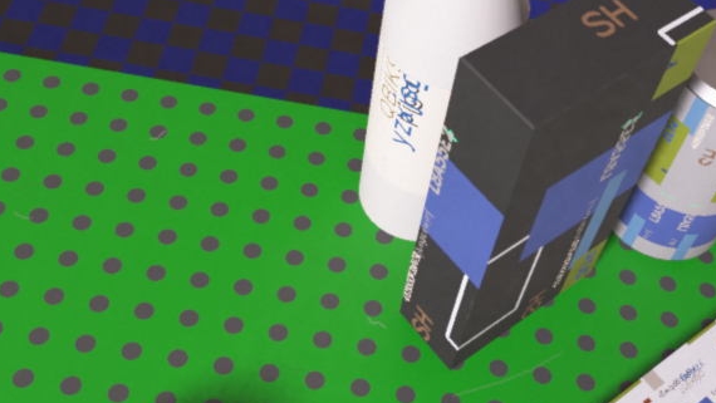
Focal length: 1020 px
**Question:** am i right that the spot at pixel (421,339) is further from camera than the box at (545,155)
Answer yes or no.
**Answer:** yes

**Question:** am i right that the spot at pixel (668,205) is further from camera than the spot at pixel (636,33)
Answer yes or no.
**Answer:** yes

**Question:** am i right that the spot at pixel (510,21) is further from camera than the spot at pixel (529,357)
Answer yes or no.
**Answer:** no

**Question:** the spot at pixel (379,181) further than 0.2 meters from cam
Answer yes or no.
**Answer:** yes

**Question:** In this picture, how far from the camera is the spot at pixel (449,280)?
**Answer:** roughly 0.431 meters

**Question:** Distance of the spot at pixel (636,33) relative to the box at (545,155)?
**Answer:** roughly 0.056 meters

